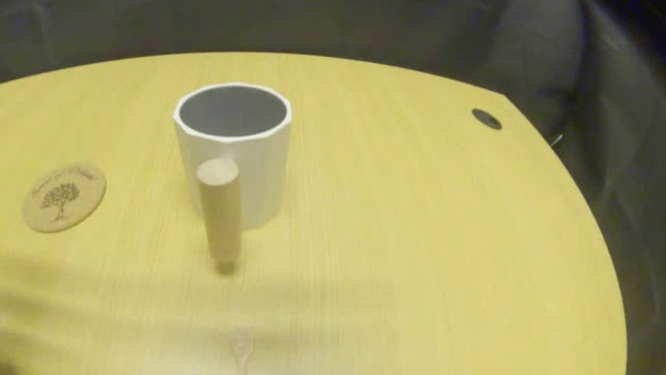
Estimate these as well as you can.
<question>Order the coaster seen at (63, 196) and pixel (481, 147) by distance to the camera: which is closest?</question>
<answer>The coaster seen at (63, 196)</answer>
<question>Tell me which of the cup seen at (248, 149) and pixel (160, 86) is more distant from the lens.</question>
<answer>Pixel (160, 86)</answer>
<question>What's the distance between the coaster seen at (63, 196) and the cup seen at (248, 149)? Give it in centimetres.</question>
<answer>20.1 cm</answer>
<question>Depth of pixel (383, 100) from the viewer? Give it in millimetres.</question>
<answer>470 mm</answer>
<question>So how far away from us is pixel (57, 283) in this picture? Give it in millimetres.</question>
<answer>180 mm</answer>
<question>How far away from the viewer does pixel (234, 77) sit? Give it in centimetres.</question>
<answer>46.3 cm</answer>
